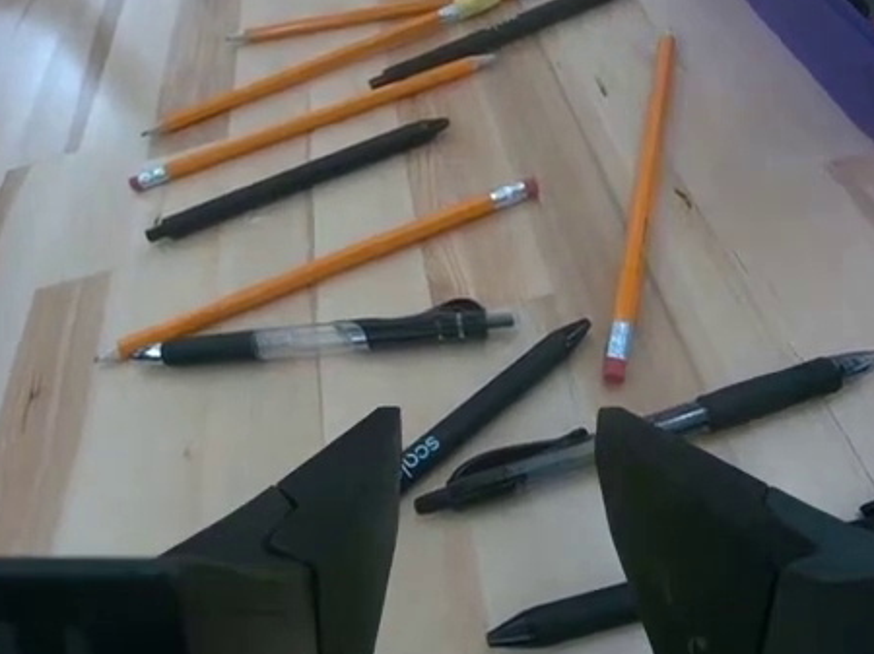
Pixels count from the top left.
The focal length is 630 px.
Prompt: Placing a thin print of this photo face down on a lightbox and looking down through the paper, which side would the black grip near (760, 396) appear on: left or right?
Response: Left.

Prompt: Scanning sideways across the image, starting from which edge, right or left, would the black grip turn up later?
Response: Left.

